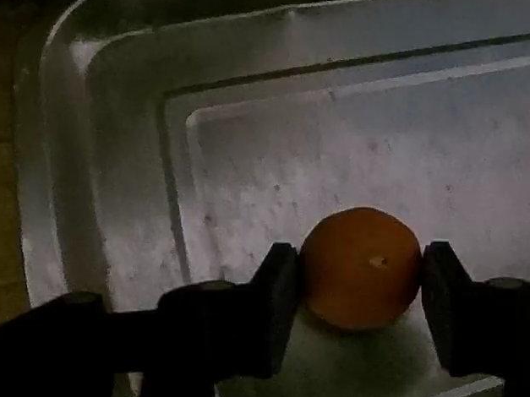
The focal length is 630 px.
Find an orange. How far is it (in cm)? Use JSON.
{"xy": [361, 269], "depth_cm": 15.7}
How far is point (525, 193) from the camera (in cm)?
20.0
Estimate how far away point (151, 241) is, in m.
0.175
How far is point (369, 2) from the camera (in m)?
0.215
